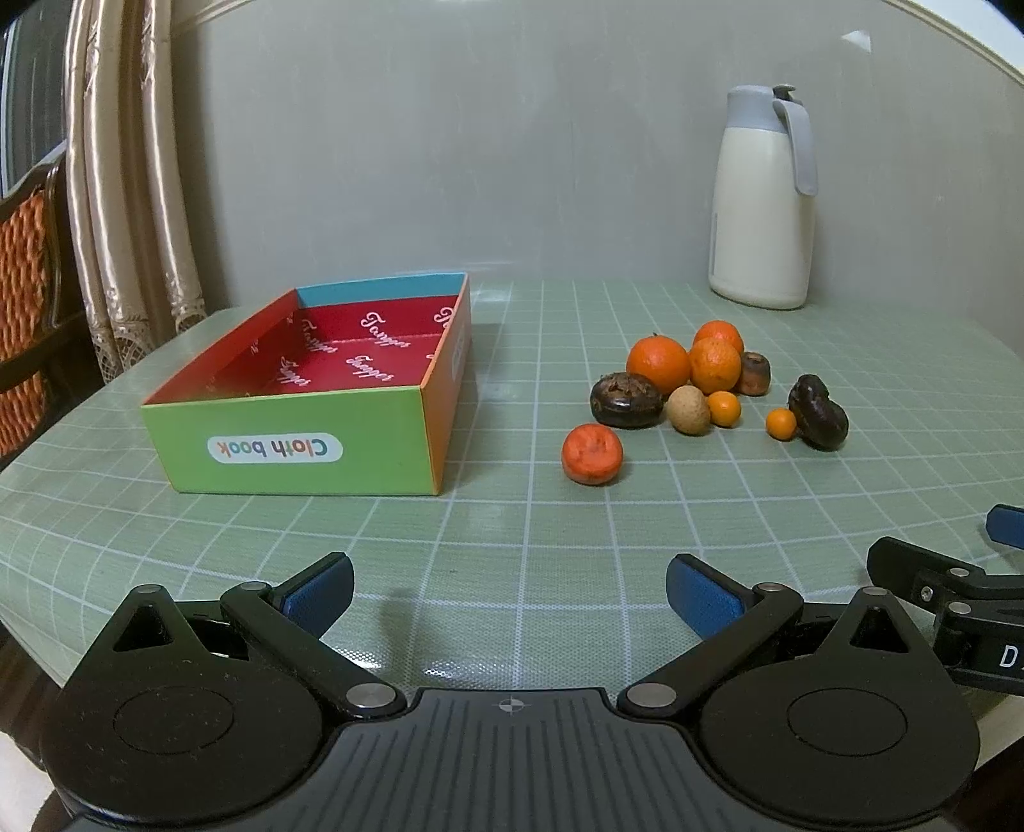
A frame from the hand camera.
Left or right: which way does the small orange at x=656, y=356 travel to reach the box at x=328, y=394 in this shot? Left.
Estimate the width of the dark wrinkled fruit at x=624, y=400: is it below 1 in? Nope.
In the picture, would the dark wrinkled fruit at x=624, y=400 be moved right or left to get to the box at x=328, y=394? Left.
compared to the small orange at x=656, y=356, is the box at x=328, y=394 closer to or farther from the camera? Closer.
